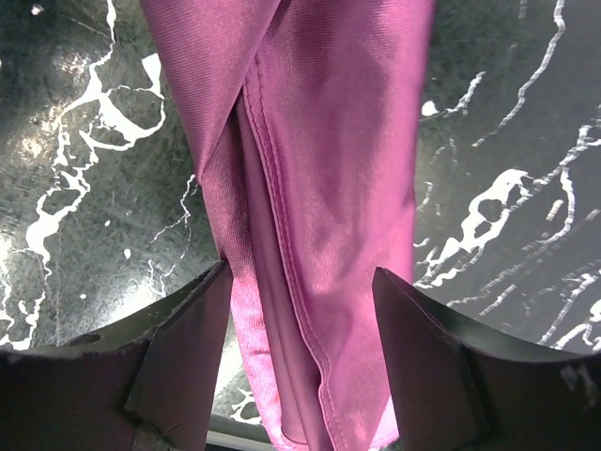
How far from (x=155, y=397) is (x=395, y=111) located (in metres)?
0.119

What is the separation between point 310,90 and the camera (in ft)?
0.420

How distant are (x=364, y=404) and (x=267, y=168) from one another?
0.135 m

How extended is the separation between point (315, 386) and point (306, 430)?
28mm

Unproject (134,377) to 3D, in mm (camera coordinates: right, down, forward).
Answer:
(-31, 27, 67)

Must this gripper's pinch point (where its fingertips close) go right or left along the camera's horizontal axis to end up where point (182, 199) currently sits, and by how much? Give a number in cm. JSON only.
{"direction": "left", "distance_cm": 4.5}

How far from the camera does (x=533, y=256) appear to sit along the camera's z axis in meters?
0.192

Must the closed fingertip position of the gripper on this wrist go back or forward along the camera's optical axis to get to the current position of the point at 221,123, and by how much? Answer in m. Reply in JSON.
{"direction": "back", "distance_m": 0.027}

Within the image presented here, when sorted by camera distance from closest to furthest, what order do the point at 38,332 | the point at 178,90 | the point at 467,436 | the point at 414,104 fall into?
the point at 467,436
the point at 178,90
the point at 414,104
the point at 38,332

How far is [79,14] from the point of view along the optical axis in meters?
0.107

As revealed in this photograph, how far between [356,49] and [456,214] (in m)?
0.088

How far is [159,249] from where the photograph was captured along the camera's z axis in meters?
0.151

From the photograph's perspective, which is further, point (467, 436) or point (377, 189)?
point (377, 189)

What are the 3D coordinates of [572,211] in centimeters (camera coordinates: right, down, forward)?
(13.3, -0.9, 18.1)

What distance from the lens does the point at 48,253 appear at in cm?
14.3

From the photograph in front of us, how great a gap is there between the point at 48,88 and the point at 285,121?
0.076m

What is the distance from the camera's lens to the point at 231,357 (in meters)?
0.190

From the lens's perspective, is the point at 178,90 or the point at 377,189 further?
the point at 377,189

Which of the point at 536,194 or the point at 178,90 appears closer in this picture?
the point at 178,90

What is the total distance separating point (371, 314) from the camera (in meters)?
0.176

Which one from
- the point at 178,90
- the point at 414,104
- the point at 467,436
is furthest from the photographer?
the point at 414,104

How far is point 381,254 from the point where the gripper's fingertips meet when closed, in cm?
4.0

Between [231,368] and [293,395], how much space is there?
38mm

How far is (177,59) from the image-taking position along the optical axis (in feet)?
0.363

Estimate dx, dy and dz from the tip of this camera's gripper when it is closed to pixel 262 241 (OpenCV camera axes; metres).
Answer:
(-0.015, -0.015, -0.005)

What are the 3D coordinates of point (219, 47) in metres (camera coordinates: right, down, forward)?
(-0.025, -0.054, 0.109)

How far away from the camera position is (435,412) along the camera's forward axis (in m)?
0.081
